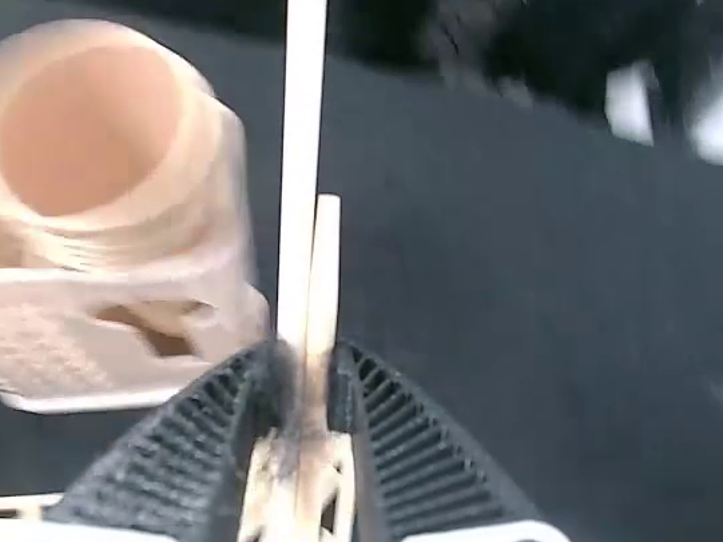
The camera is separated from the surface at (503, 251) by 381 millimeters.
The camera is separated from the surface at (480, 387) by 345 millimeters.
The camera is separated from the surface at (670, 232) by 393 millimeters.
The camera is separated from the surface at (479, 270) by 375 millimeters.
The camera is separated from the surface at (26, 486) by 308 millimeters.
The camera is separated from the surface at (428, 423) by 101 millimeters.
